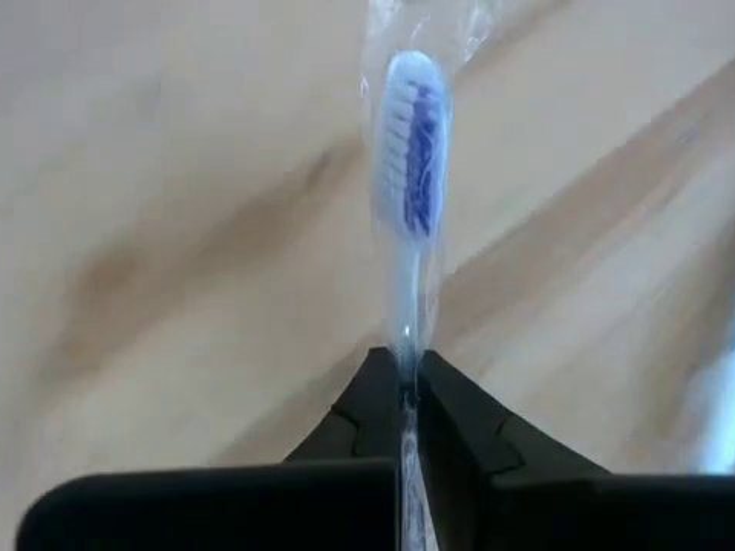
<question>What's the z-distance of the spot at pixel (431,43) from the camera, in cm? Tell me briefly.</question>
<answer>The camera is separated from the spot at pixel (431,43) by 12.5cm.</answer>
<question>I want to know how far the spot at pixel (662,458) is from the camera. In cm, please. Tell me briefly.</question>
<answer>Looking through the camera, the spot at pixel (662,458) is about 16.7cm away.</answer>
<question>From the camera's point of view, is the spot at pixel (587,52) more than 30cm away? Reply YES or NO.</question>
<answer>NO</answer>
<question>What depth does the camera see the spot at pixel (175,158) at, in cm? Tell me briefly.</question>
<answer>Relative to the camera, the spot at pixel (175,158) sits at a depth of 11.5cm.</answer>
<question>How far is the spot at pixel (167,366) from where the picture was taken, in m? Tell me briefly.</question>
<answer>The spot at pixel (167,366) has a depth from the camera of 0.122m.</answer>
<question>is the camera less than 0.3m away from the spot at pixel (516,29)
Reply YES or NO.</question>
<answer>YES</answer>
